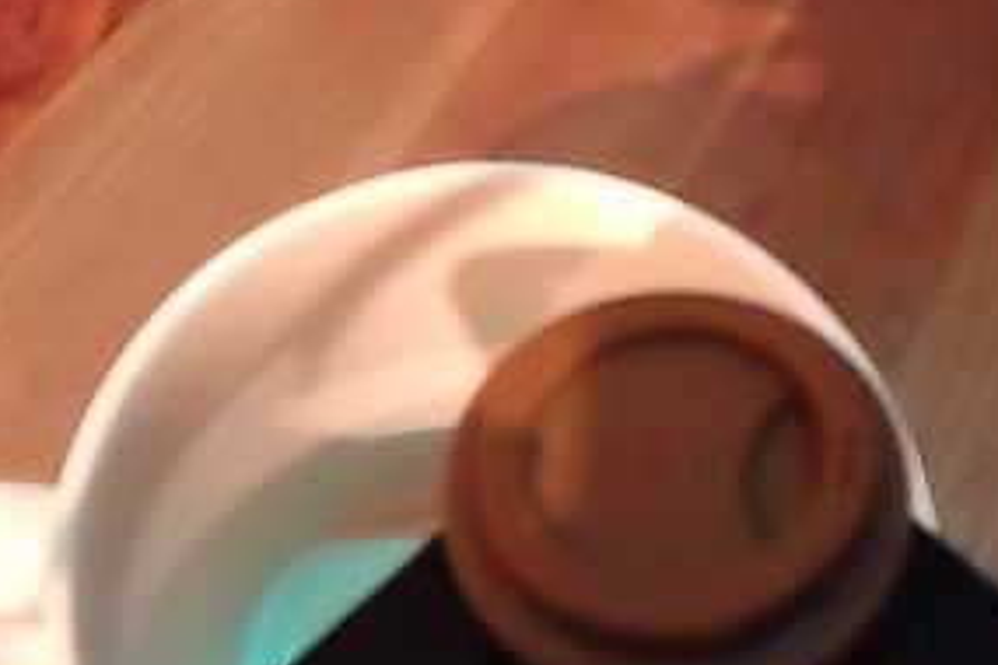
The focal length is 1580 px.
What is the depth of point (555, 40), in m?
0.276
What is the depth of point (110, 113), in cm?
25.6
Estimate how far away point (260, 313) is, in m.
0.159
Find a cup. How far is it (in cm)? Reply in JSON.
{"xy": [253, 477], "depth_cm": 16.7}
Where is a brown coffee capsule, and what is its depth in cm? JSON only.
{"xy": [674, 488], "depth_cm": 9.7}
